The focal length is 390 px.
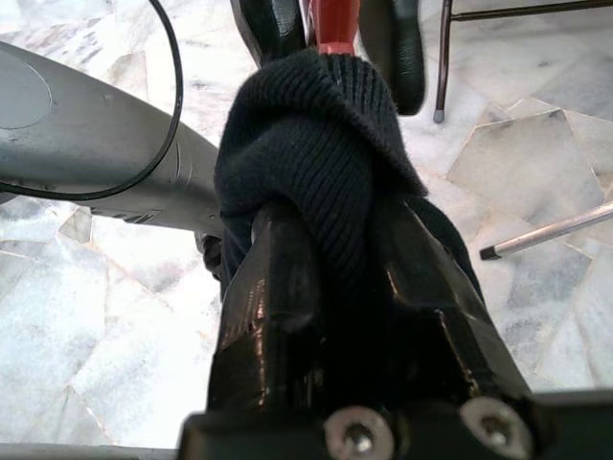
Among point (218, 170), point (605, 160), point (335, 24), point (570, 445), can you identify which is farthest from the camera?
point (605, 160)

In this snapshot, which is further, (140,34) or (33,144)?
(140,34)

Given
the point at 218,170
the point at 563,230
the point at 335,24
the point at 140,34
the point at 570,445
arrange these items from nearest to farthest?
the point at 570,445, the point at 335,24, the point at 218,170, the point at 563,230, the point at 140,34

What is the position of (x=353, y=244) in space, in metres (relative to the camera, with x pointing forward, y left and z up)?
(0.065, -0.008, -0.003)

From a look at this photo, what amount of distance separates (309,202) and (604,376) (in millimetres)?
899

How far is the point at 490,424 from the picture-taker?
5.9cm

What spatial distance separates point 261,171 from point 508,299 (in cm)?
84.4

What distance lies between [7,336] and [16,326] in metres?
0.029

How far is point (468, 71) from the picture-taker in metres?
1.033

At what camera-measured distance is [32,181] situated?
0.209 m

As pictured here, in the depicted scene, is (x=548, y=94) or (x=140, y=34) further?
(x=140, y=34)

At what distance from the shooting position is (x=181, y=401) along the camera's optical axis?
792 millimetres

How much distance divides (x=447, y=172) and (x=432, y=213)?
90.8 cm

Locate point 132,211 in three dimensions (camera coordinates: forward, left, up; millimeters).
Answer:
(272, 124, 9)

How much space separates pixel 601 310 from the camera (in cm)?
76.0

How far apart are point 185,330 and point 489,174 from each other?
785 mm

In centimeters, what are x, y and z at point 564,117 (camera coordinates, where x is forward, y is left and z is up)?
(94.0, -63.1, 26.3)

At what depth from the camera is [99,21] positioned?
1325 millimetres

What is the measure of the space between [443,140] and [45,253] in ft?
3.461

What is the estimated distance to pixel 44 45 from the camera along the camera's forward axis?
1.311m

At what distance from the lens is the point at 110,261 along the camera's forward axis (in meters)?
0.951

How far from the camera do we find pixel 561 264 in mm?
803

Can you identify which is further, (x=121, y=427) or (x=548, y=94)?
(x=548, y=94)
